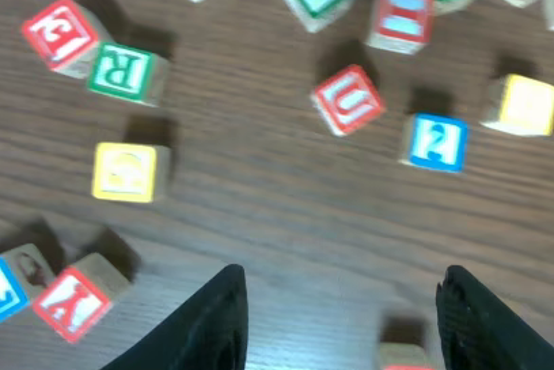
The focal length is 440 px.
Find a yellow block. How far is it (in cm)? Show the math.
Position in the image: (124, 177)
Edge pixels: (93, 169), (156, 175)
Apparent size = √((156 - 93)² + (175 - 169)²) = 63 px
Physical size ≈ 3.3 cm
Depth = focal length · physical size / apparent size = 440 · 3.3 / 63 = 23.0 cm
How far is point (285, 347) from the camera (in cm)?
27.2
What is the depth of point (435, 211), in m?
0.284
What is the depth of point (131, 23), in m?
0.268
